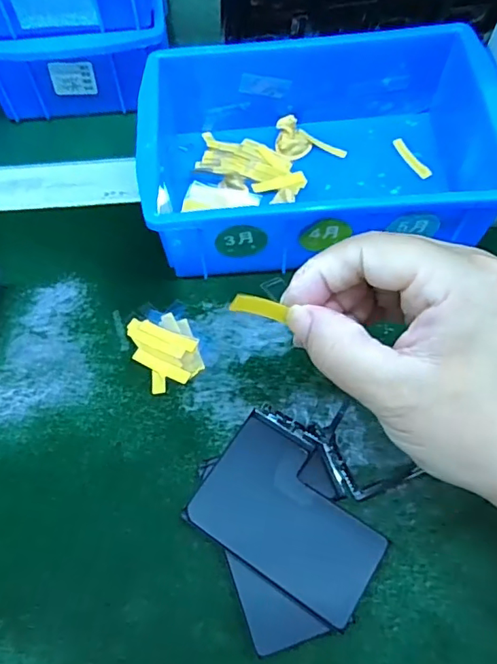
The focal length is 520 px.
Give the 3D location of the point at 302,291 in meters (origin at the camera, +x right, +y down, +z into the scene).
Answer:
(0.020, -0.015, 0.200)

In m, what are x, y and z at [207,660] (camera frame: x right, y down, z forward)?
(-0.018, 0.146, 0.225)

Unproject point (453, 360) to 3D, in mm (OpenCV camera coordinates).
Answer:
(64, 9, 166)

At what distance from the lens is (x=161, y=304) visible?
1.033 ft

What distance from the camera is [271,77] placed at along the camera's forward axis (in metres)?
0.346

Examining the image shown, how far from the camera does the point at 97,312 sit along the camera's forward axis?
314 mm

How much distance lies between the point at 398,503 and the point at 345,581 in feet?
0.163

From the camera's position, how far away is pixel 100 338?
30.5 cm

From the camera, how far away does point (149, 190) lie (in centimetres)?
27.8

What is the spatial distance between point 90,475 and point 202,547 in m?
0.070

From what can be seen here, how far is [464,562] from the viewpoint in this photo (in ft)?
0.816

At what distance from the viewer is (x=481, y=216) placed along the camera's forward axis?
29.0 centimetres

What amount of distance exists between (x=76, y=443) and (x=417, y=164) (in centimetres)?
27.6

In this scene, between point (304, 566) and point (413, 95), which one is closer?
point (304, 566)

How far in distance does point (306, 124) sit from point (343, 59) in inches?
1.80

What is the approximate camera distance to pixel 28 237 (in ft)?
1.113

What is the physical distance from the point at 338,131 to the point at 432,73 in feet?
0.218

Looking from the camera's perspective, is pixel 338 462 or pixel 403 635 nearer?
pixel 403 635

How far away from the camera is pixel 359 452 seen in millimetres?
273

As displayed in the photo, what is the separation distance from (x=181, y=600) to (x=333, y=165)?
10.98 inches

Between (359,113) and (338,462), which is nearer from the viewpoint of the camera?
(338,462)

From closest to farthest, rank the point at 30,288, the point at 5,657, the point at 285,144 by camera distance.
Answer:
the point at 5,657
the point at 30,288
the point at 285,144

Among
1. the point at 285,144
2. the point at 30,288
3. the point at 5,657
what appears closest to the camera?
the point at 5,657
